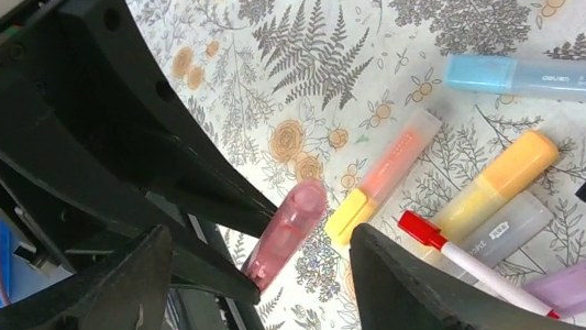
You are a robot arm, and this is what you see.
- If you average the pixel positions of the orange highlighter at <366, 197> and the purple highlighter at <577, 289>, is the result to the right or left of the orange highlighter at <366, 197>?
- right
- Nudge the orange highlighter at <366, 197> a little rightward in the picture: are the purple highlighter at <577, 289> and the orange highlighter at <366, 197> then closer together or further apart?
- closer together
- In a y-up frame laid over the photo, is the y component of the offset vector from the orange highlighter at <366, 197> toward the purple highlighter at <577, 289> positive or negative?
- negative
